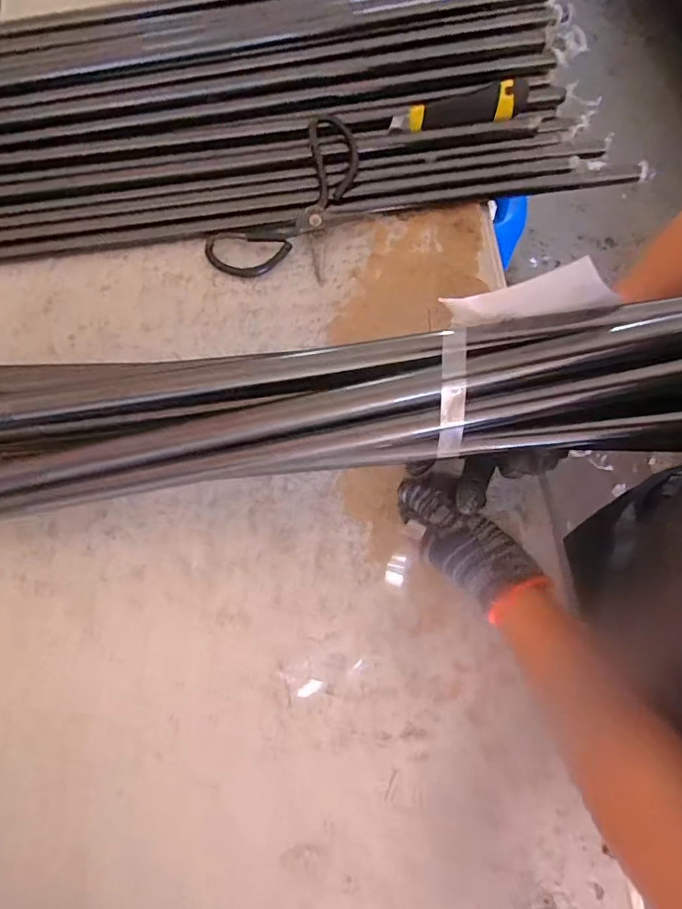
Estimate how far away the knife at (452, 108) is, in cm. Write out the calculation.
Opposite edges: (390, 128), (528, 94)
Actual size across the line of sight ≈ 16.5 cm
Apparent size = √((528 - 390)² + (128 - 94)²) = 142 px
Focal length ≈ 510 px
Depth = focal length × actual size / apparent size = 510 × 16.5 / 142 = 59.3 cm
